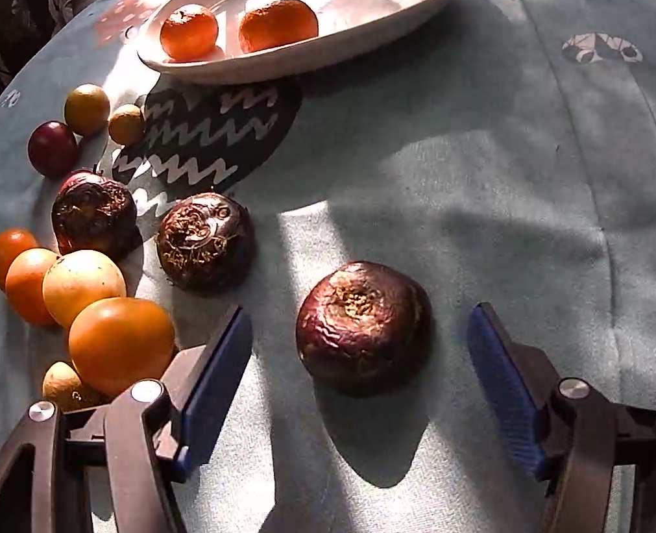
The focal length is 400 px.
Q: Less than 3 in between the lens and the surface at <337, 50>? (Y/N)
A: N
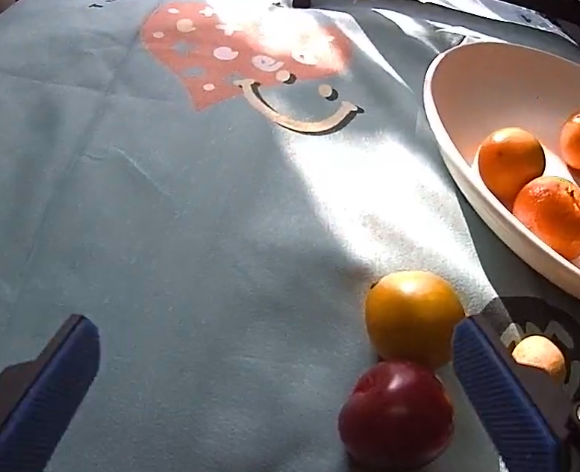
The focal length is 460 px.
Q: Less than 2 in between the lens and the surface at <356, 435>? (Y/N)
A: N
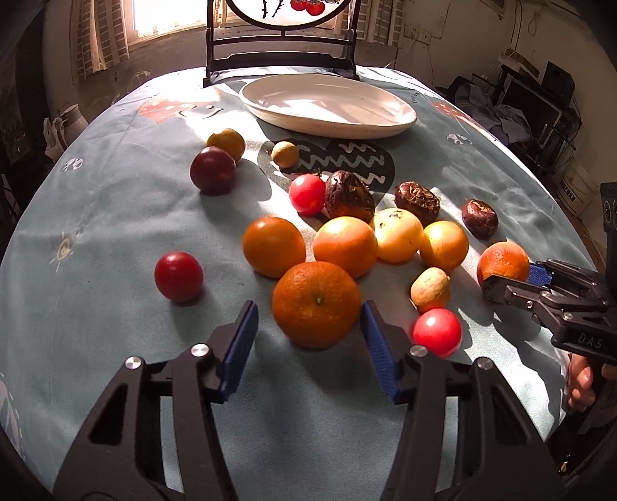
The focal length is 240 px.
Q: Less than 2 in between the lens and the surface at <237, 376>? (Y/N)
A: N
